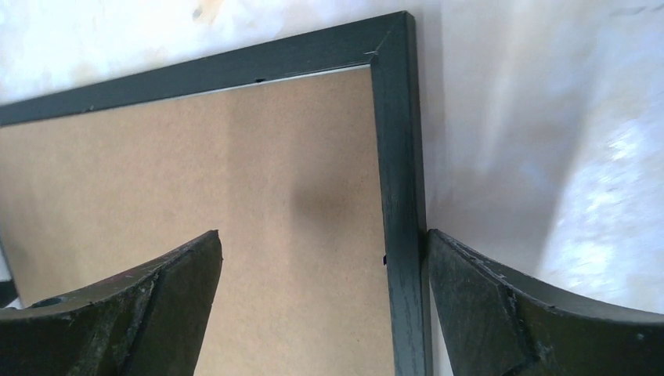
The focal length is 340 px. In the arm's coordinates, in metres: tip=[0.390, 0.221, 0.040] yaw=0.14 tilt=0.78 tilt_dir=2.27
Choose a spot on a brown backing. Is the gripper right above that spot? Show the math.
Brown backing: pixel (247, 160)
Going straight down, the gripper lands at: (341, 225)
Error right in the picture ≈ -0.055 m
Error up in the picture ≈ 0.027 m
Picture right, in the arm's axes = (cos(yaw), sin(yaw)) = (cos(0.14), sin(0.14)) = (0.990, 0.140)
Picture up, in the arm's axes = (-sin(yaw), cos(yaw)) = (-0.140, 0.990)
Move = error right × picture right + error up × picture up = -0.055 × (0.990, 0.140) + 0.027 × (-0.140, 0.990) = (-0.058, 0.019) m
Goal = tip + move = (0.390, 0.221) + (-0.058, 0.019) = (0.332, 0.240) m
Distance to move = √((-0.058)² + 0.019²) = 0.061 m
Lined up (within 0.02 m)? 0.061 ≥ 0.02, so no
